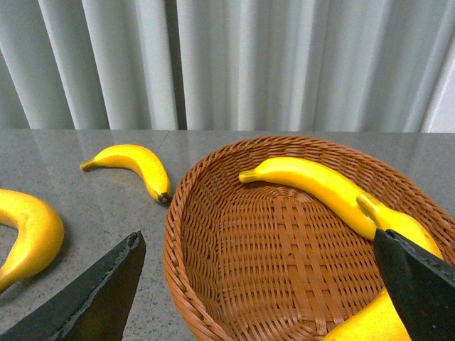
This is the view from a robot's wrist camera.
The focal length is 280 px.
Is the yellow banana at (377, 322) positioned to the left or right of the gripper in this frame? Answer in a sentence.

The yellow banana at (377, 322) is positioned to the gripper's right.

What left/right and up/down correction puts the basket at (264, 264) dead ahead of the jaws? (Unit: inches) Answer in a sentence.

Depth aside, aligning with the basket at (264, 264) needs a move of 1.1 inches right and 5.7 inches down.

How far past the fingertips, in the pointing direction, is the basket at (264, 264)? (Unit: inches) Answer in a sentence.

The axial distance from the jaws to the basket at (264, 264) is 4.7 inches.

